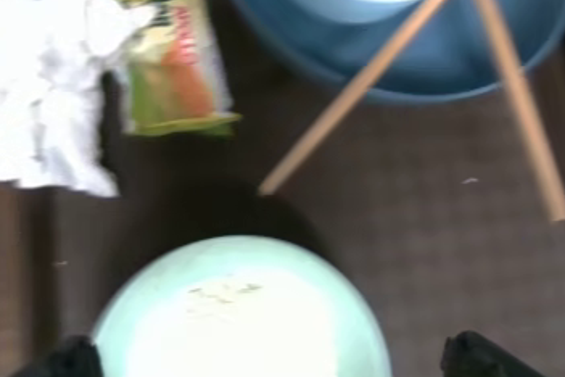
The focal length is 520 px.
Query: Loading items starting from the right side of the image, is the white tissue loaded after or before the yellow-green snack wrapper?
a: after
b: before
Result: a
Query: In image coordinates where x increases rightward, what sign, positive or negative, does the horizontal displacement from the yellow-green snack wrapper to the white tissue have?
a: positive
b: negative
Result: b
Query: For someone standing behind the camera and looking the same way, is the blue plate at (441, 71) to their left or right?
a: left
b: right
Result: b
